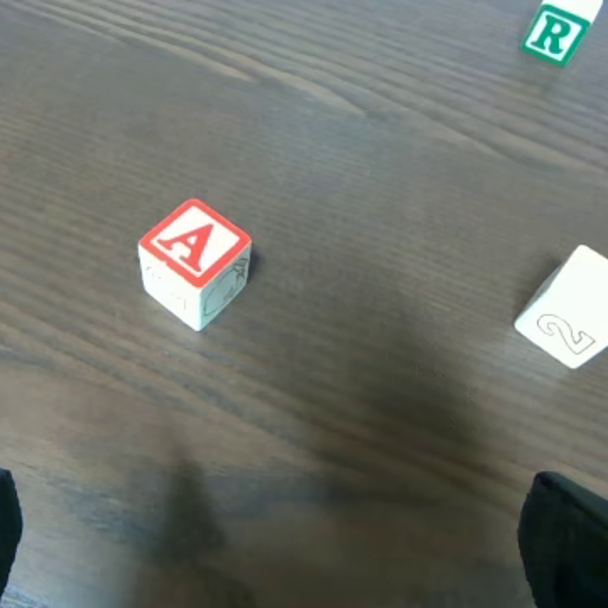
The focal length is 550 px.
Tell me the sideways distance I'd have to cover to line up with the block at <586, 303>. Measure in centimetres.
The arm's lateral step to align the jaws with the block at <586, 303> is 11.9 centimeters right.
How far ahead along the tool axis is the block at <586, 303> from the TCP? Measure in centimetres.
Depth-wise, along the approach, the block at <586, 303> lies in front of the fingers by 11.1 centimeters.
